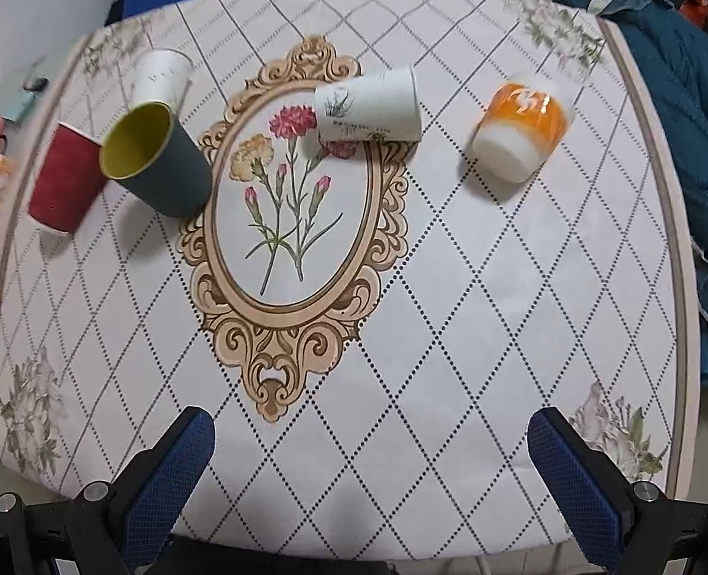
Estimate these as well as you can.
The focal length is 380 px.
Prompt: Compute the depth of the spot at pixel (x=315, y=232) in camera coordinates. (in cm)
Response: Approximately 33.1cm

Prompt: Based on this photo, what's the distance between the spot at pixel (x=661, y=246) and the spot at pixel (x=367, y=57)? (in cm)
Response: Approximately 39.3cm

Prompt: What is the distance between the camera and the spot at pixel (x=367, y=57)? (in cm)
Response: Approximately 37.0cm

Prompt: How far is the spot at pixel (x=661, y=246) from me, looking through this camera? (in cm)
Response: Approximately 31.3cm

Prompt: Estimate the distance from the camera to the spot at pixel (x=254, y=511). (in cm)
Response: Approximately 28.4cm

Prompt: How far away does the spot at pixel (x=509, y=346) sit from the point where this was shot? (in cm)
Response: Approximately 30.3cm

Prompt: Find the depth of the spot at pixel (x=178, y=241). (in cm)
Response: Approximately 33.7cm

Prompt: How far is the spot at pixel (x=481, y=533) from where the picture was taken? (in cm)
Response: Approximately 26.9cm

